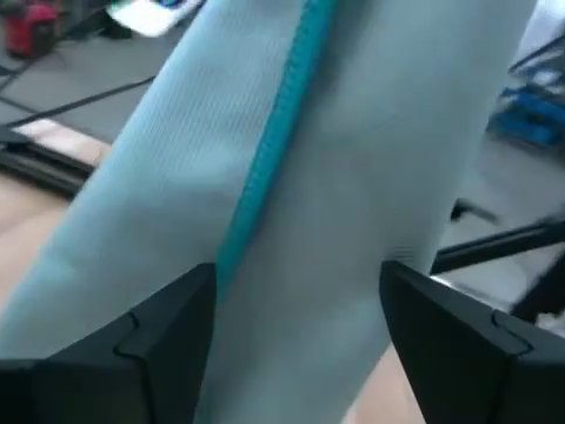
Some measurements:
Q: Which is the more faraway one, pixel <22, 186> or pixel <92, 231>?
A: That would be pixel <22, 186>.
Q: Pixel <349, 398> — depth? Answer in inches.
A: That's 4.5 inches.
Q: Could you estimate how far the hanging towel at <357, 177> is from the camera? Answer in inches.
A: About 4.2 inches.
Q: Report the depth value at pixel <244, 223>. Answer in inches.
A: It's about 4.2 inches away.
Q: what depth is pixel <34, 280> at
Answer in inches.
A: About 4.3 inches from the camera.
Q: how far is pixel <148, 151> from pixel <22, 186> in real life
Answer in inches.
A: Best guess: 17.9 inches.
